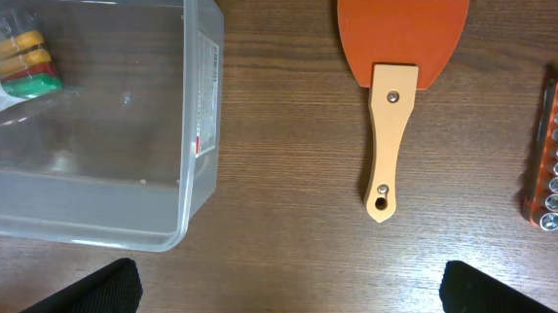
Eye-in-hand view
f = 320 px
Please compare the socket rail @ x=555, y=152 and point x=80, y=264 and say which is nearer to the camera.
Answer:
the socket rail @ x=555, y=152
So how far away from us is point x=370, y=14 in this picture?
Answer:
about 9.6 inches
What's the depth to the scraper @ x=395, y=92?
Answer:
about 9.8 inches
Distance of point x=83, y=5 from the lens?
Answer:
about 11.2 inches
